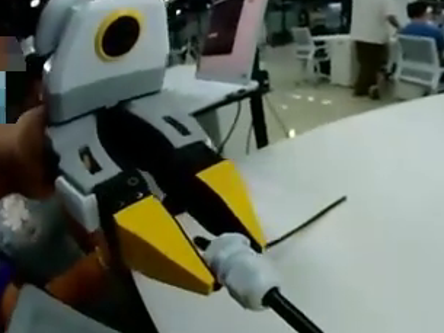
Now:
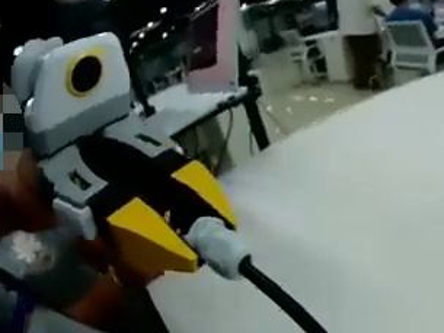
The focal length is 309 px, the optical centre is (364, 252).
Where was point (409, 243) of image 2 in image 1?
[403, 263]
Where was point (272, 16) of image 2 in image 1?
[286, 11]
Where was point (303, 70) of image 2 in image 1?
[306, 69]
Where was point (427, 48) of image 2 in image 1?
[433, 66]
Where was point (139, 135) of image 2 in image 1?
[167, 118]
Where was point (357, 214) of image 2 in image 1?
[354, 227]
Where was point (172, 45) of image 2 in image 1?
[183, 24]
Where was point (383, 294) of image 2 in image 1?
[374, 310]
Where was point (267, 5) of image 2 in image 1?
out of view
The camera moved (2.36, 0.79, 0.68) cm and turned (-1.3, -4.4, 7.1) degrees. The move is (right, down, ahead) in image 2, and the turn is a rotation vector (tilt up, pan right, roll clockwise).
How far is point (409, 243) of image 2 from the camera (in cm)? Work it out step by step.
In image 1: (403, 263)
Lens distortion: small
Corrected for the turn = (403, 263) rotated by (1.3, 4.4, -7.1) degrees = (428, 250)
Shift in x = 428 - 409 = 19 px
Pixels from centre = 428 - 364 = 64 px
Depth = (focal length · move right - pixels from centre · move ahead) / shift = (309 · 2.36 - 64 · 0.68) / 19 = (729.24 - 43.52) / 19 = 685.72 / 19 = 36.1 cm
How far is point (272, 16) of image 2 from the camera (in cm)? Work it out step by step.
In image 1: (286, 11)
Lens distortion: too large to triangulate
Depth ≈ 422.0 cm
